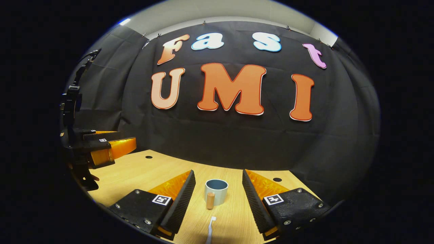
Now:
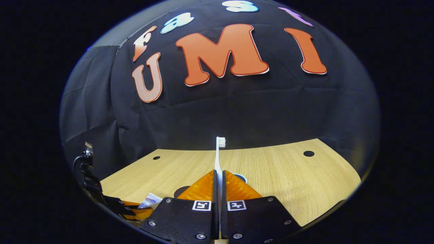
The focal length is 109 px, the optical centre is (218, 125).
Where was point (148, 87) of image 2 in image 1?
[163, 96]
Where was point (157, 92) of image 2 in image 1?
[171, 103]
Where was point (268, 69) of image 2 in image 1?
[262, 113]
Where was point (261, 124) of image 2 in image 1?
[244, 151]
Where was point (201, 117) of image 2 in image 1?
[200, 135]
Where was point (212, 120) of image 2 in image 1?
[207, 140]
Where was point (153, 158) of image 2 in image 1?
[145, 157]
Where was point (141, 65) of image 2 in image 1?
[164, 73]
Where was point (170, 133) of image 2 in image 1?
[167, 140]
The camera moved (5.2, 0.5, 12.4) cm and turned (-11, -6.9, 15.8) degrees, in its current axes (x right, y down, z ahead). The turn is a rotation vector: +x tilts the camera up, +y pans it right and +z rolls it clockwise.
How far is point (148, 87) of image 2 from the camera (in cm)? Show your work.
Match in image 1: (163, 96)
Lens distortion: too large to triangulate
Estimated depth ≈ 47.7 cm
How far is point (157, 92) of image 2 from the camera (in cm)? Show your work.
Match in image 1: (171, 103)
Lens distortion: too large to triangulate
Estimated depth ≈ 47.4 cm
